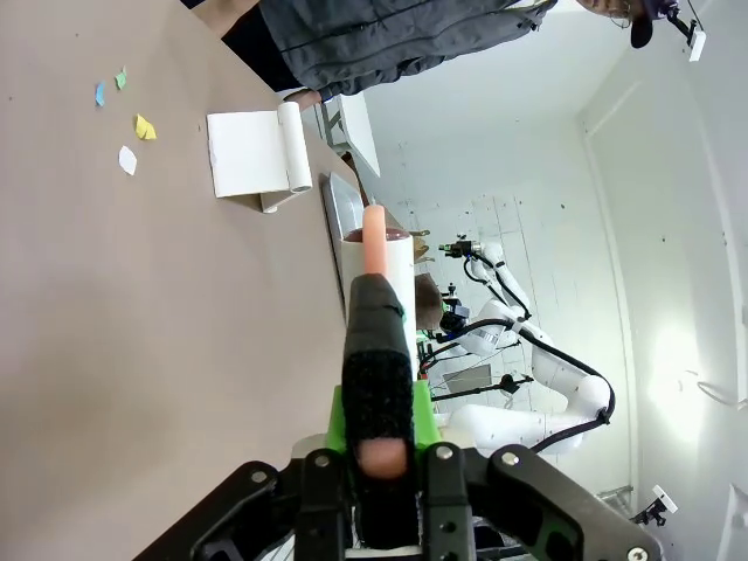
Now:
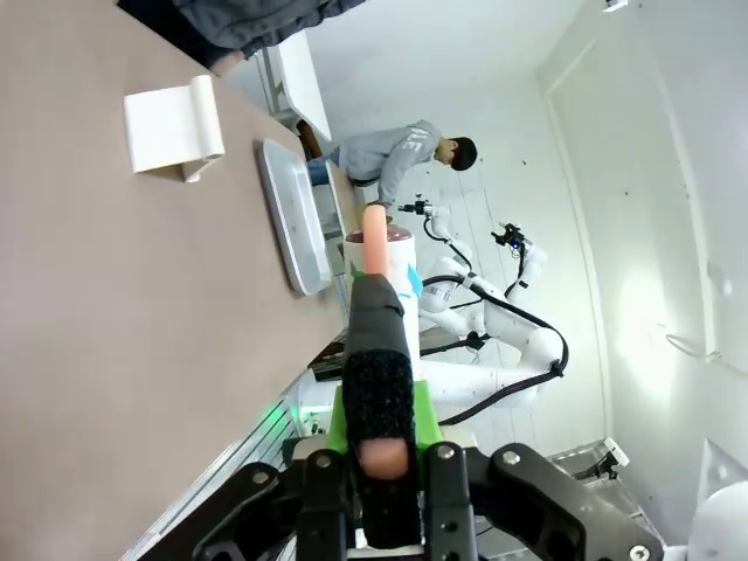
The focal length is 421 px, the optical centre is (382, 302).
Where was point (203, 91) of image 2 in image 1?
[293, 119]
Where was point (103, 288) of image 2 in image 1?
[187, 317]
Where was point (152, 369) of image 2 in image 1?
[230, 406]
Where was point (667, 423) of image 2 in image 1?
[695, 471]
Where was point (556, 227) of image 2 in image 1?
[592, 271]
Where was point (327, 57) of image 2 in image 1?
[373, 93]
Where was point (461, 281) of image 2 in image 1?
[510, 325]
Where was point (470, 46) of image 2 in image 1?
[513, 87]
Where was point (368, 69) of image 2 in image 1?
[412, 106]
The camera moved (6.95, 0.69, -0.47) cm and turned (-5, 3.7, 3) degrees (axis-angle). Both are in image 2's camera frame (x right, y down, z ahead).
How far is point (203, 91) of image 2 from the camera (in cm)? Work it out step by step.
In image 1: (293, 119)
Lens distortion: too large to triangulate
Estimated depth ≈ 43.4 cm
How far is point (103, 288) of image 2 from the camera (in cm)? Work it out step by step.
In image 1: (187, 317)
Lens distortion: too large to triangulate
Estimated depth ≈ 34.0 cm
